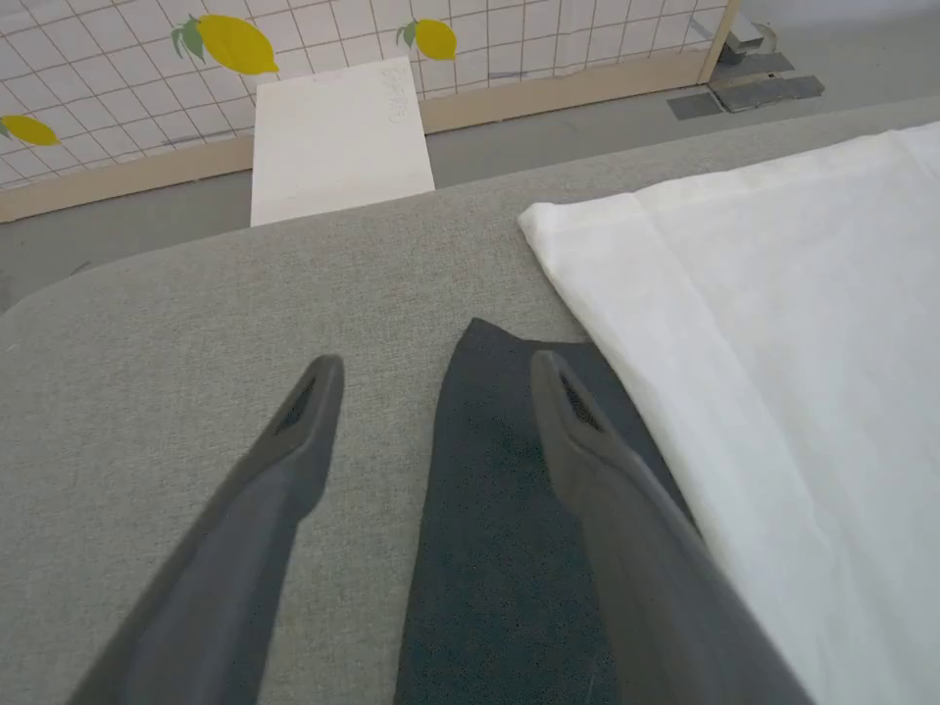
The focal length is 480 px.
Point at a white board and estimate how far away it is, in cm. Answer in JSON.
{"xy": [337, 137], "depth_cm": 61.3}
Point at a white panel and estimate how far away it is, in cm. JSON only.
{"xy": [853, 392], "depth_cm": 18.3}
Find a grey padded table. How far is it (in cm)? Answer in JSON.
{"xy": [167, 373], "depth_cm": 24.2}
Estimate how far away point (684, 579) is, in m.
0.061
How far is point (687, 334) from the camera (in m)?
0.204
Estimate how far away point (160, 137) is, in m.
0.730
